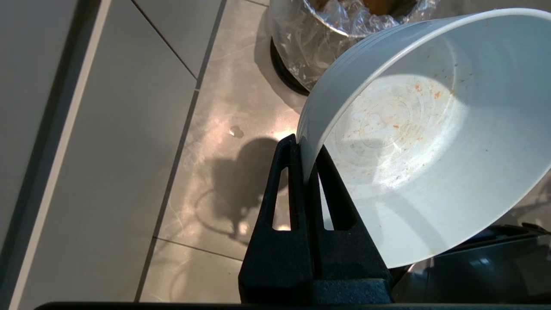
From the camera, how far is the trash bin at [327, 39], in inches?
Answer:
15.2 inches
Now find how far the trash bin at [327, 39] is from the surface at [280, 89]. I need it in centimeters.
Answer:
27.2 centimeters
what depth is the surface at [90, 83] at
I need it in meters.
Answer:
0.240 meters
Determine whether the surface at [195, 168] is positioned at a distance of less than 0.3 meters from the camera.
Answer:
No
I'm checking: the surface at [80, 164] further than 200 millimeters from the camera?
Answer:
Yes
